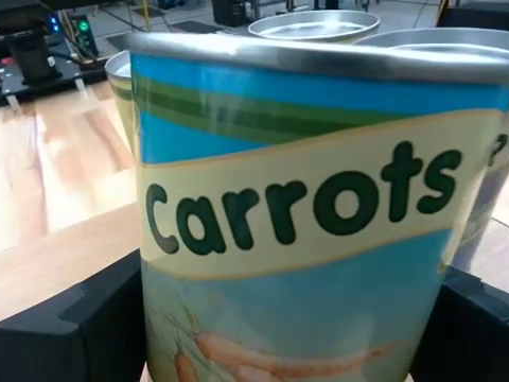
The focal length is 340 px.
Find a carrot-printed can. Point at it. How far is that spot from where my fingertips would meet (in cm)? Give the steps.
Where the fingertips would meet: pixel (273, 251), depth ≈ 10.9 cm
Carrot-printed can: pixel (313, 143), depth ≈ 5.0 cm
Forward = object depth - fingertip depth = 5.0 - 10.9 = -5.9 cm
Right of the fingertips ≈ 0.0 cm
Down from the fingertips ≈ -2.6 cm
Total distance = √(forward² + right² + down²) = √((-5.9)² + 0.0² + (-2.6)²) = 6.4 cm
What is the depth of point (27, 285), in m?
0.183
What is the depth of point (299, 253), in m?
0.055
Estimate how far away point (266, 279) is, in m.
0.057
